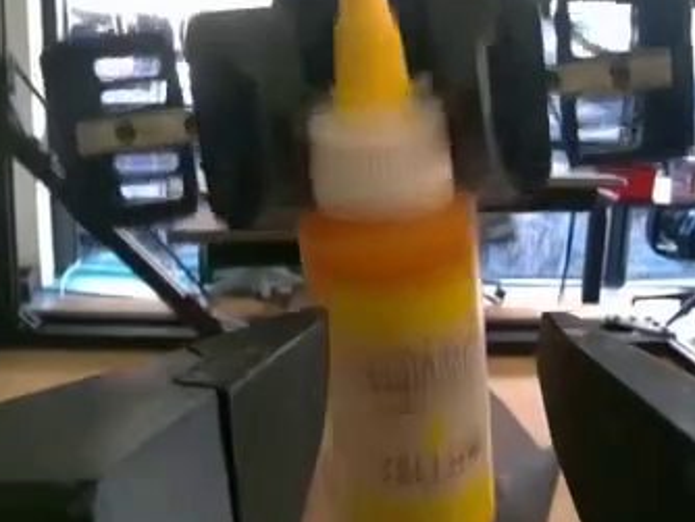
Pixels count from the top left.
### In this gripper-camera shot, is the yellow bottle positioned within 1 cm of the fingertips, measured point to point? Answer in JSON.
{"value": false}

### Would the white cap located at column 381, row 169 need to travel left to come in line with the gripper, which stays still? Answer in JSON.
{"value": false}

